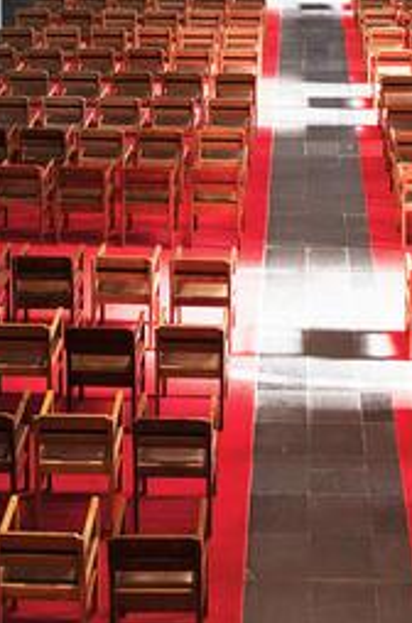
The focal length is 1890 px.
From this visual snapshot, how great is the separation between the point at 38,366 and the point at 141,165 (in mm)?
5671

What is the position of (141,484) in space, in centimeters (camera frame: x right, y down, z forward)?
(-42, 111, 1233)

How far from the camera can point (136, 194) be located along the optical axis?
1789cm

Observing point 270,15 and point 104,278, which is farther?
point 270,15

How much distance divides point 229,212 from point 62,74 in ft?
13.2

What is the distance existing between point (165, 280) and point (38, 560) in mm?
7511

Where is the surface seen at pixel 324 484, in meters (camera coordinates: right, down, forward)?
(0.79, 1.14, 12.63)

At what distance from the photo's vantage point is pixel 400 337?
610 inches

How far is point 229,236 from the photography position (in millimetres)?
18400

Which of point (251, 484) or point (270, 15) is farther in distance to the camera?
point (270, 15)

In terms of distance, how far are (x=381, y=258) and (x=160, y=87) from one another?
6644 millimetres

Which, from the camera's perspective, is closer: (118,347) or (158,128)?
(118,347)

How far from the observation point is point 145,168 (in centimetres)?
1850

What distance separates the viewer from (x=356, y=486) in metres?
12.6

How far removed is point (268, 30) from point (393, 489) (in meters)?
17.3

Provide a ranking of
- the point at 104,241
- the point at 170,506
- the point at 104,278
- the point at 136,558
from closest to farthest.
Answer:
the point at 136,558 → the point at 170,506 → the point at 104,278 → the point at 104,241

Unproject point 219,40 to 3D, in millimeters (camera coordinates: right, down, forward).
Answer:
(174, -3594, 24940)

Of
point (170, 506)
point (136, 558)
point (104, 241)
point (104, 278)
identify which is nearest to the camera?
point (136, 558)

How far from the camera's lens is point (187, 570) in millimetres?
9909

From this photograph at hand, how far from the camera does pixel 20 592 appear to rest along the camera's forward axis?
31.9ft

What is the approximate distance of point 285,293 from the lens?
16.7m

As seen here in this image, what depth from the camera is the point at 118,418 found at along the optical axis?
41.3 feet

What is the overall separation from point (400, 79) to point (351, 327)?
6.63m
